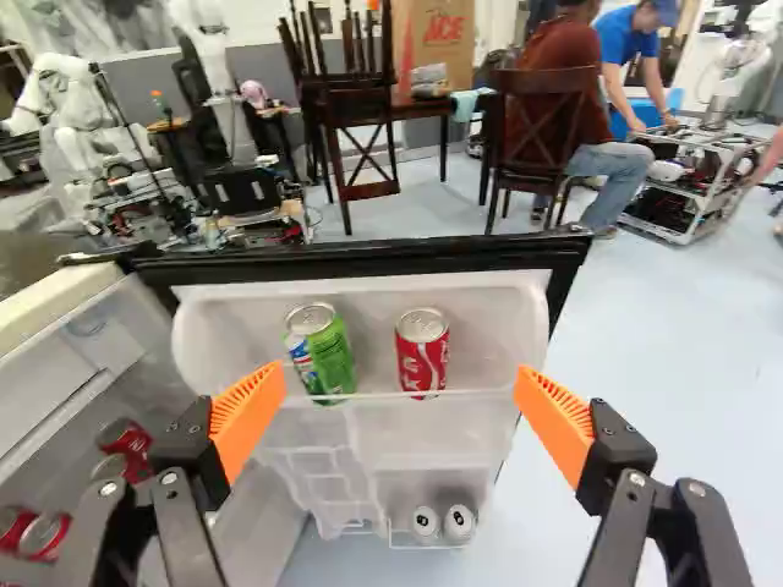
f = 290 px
Query: what is distance of the green can at [316, 341] to the camera
Reply in plain English.
Result: I'd say 28.5 cm.
Query: Width across the red can at [422, 327], please. Reply in plain English.
Result: I'd estimate 5.4 cm.
Query: what depth is the red can at [422, 327] at
Reply in plain English.
Result: It's about 29.8 cm away.
Query: Along whichever side is longest, how long is the red can at [422, 327]? Reply in plain English.
Result: Around 9.4 cm long.
Query: Roughly how far is the cardboard box at [433, 29] from the red can at [422, 327] in the actual scene? Reply in plain English.
Result: About 241.4 cm.
Query: Between the cardboard box and the fridge, which is further from where the shot was taken? Reply in plain English.
Result: Probably the cardboard box.
